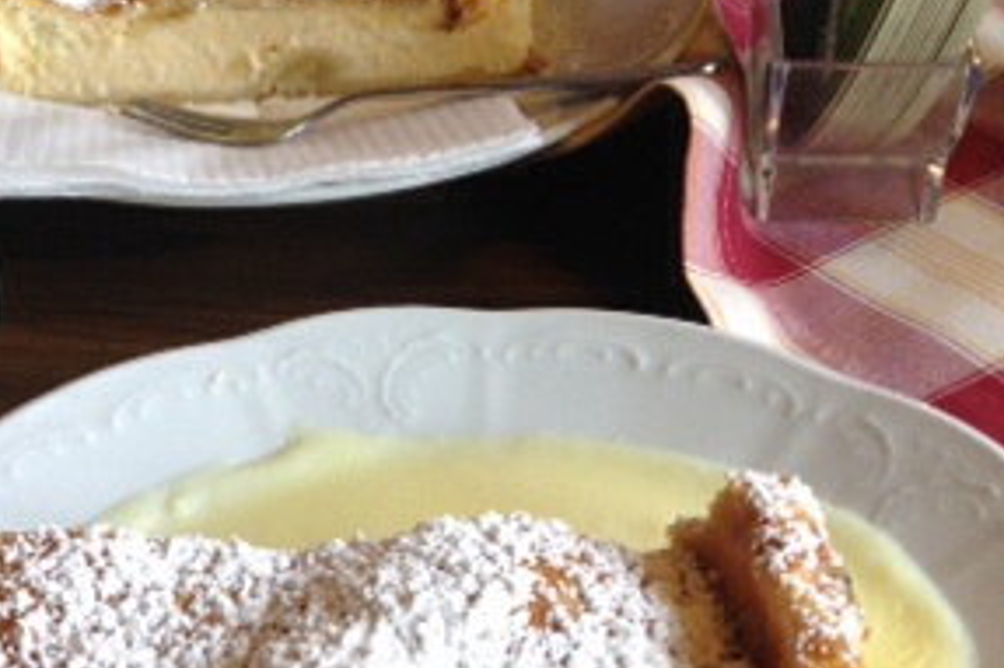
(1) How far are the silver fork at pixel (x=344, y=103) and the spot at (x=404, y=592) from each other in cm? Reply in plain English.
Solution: Close to 20.1 cm.
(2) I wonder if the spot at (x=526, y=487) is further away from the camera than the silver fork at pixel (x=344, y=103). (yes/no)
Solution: No
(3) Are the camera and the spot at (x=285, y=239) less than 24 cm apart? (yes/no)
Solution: No
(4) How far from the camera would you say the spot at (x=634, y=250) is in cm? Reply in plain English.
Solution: About 58.4 cm from the camera.
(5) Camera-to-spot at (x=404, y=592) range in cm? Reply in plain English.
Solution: Approximately 45.3 cm.
